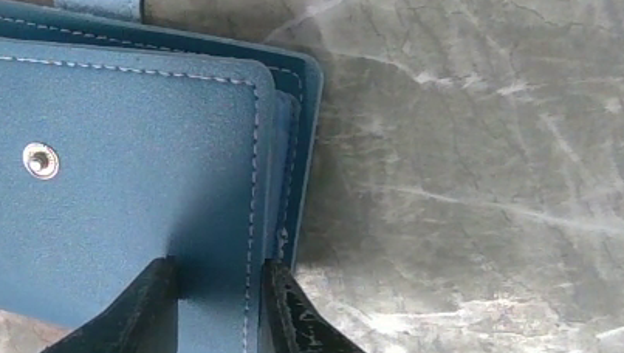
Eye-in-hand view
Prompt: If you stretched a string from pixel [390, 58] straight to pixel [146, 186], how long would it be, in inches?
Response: roughly 2.2 in

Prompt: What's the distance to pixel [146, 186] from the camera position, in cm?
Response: roughly 13.9 cm

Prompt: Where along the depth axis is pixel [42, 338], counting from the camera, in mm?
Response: roughly 186 mm

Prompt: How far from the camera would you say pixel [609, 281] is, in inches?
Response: roughly 5.6 in

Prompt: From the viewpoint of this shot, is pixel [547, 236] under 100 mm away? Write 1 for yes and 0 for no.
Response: 0

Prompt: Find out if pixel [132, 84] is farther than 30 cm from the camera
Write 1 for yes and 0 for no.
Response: 0

